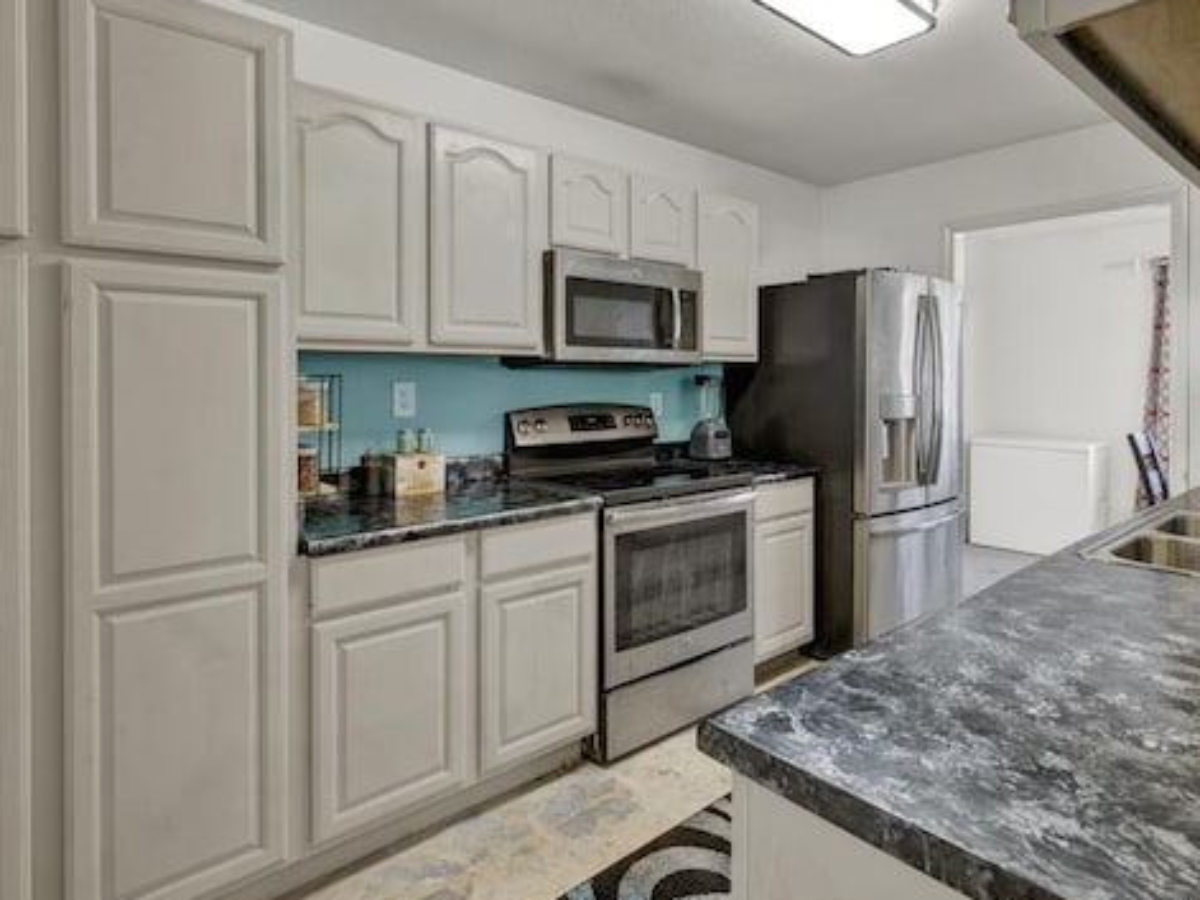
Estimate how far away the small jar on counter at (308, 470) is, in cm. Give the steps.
Opposite edges: (307, 445), (309, 494)
True size ≈ 14.3 cm
Apparent size = √((309 - 307)² + (494 - 445)²) = 49 px
Focal length ≈ 720 px
Depth = focal length · true size / apparent size = 720 · 14.3 / 49 = 210.1 cm
